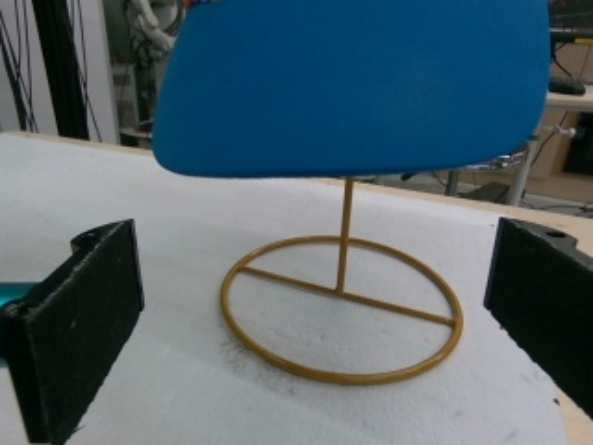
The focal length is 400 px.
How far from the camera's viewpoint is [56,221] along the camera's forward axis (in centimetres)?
36.6

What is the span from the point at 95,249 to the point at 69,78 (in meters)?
1.573

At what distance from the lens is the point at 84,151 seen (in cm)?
58.7

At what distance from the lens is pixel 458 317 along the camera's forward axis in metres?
0.258

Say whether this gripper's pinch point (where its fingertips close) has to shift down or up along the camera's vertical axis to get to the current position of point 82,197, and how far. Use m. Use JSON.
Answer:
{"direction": "up", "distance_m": 0.034}

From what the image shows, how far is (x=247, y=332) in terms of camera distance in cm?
24.1

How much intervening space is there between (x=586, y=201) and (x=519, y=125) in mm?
2599

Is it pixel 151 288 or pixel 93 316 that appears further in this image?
pixel 151 288

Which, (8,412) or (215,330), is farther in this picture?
(215,330)

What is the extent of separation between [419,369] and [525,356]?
6.6 cm

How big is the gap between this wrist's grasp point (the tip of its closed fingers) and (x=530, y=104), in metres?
0.090

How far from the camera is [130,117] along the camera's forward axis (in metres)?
3.043

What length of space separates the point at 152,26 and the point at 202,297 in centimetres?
309.8

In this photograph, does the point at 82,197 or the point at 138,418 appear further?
the point at 82,197

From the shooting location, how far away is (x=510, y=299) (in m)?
0.092

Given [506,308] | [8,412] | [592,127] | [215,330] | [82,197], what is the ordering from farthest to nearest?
1. [592,127]
2. [82,197]
3. [215,330]
4. [8,412]
5. [506,308]

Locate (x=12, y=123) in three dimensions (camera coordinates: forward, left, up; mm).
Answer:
(1792, 1334, 466)

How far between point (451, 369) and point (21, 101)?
4.853ft

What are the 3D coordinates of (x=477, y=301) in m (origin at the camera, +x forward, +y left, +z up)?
(0.283, -0.123, -0.054)

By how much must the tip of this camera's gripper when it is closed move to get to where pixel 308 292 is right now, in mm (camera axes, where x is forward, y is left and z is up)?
(170, -7, -42)

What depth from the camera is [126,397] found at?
0.192 m

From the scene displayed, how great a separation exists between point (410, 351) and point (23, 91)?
58.19 inches

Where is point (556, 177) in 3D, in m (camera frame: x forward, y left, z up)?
(2.293, -1.423, 0.250)

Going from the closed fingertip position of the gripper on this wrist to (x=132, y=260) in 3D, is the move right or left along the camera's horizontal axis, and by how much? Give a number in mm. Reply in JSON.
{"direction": "left", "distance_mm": 40}

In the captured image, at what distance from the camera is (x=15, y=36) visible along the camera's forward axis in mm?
1316

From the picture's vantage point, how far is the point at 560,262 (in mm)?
79

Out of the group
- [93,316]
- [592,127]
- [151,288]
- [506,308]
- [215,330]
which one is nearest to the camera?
[93,316]
